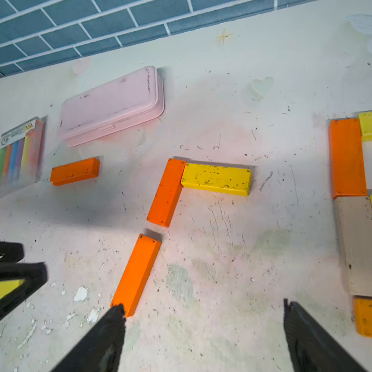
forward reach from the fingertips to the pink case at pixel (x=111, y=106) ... 31.5 centimeters
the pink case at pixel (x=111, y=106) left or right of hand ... Left
